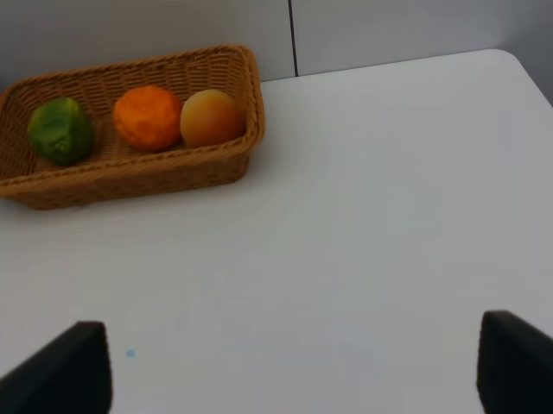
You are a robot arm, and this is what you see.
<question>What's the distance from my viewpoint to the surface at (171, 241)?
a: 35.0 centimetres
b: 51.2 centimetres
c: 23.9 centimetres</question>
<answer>b</answer>
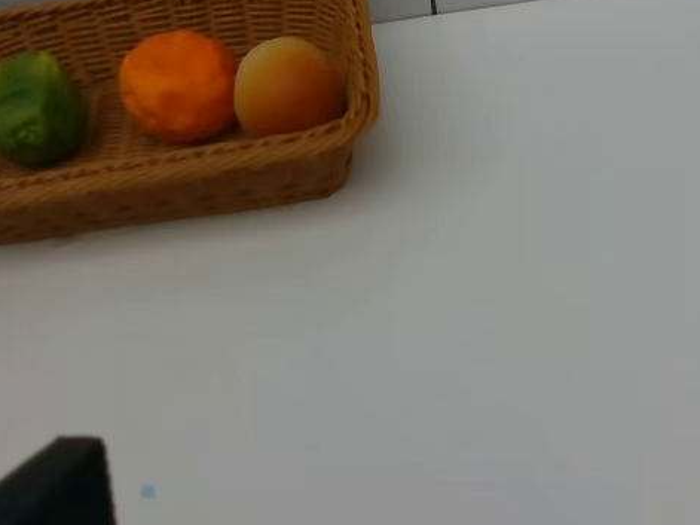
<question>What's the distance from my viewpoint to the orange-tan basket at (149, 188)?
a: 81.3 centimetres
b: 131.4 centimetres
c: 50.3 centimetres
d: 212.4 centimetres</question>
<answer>c</answer>
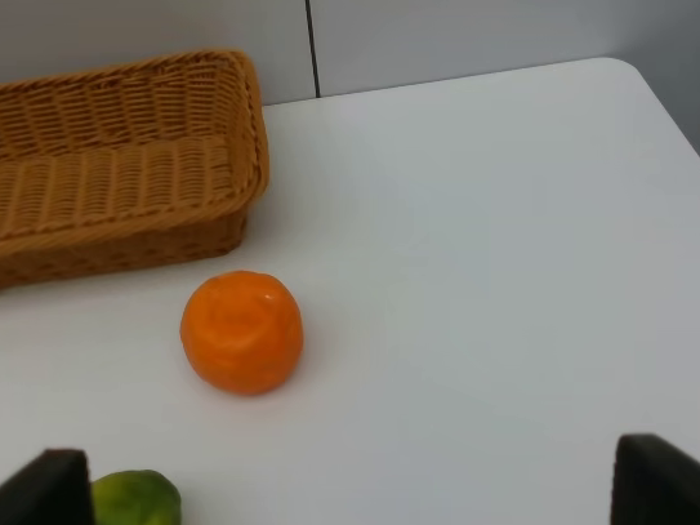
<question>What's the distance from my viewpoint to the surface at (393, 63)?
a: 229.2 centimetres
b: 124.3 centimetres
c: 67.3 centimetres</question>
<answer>c</answer>
